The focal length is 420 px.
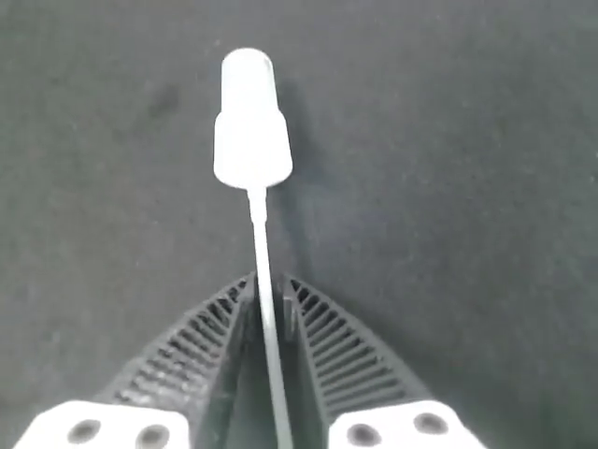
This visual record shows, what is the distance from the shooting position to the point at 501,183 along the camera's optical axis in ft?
0.407

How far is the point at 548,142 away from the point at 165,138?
11.9cm

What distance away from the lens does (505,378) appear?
108mm

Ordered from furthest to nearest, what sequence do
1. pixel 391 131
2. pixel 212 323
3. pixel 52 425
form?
pixel 391 131, pixel 212 323, pixel 52 425

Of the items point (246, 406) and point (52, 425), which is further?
point (246, 406)

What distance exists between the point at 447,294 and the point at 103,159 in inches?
4.48

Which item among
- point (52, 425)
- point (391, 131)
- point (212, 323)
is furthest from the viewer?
point (391, 131)

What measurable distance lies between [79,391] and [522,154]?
14.3 centimetres

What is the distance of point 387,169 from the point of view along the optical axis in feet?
0.423

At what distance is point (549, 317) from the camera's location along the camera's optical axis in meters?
0.112

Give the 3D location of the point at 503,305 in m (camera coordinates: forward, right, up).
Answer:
(0.114, 0.056, -0.023)

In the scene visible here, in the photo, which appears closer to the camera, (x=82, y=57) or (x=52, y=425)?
(x=52, y=425)

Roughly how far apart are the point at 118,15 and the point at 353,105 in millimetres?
96

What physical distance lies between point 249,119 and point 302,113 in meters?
0.027

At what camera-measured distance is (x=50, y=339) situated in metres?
0.122

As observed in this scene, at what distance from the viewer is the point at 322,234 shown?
0.406ft

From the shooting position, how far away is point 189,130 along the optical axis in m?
0.141

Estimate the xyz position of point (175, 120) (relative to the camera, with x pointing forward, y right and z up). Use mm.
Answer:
(142, -39, 33)

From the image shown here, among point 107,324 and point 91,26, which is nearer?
point 107,324

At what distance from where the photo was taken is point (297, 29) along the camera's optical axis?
0.494 ft

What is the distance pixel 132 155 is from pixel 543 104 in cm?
13.1

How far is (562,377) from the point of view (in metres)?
0.107

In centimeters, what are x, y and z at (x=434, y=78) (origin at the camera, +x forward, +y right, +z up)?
(14.0, 4.6, 4.6)
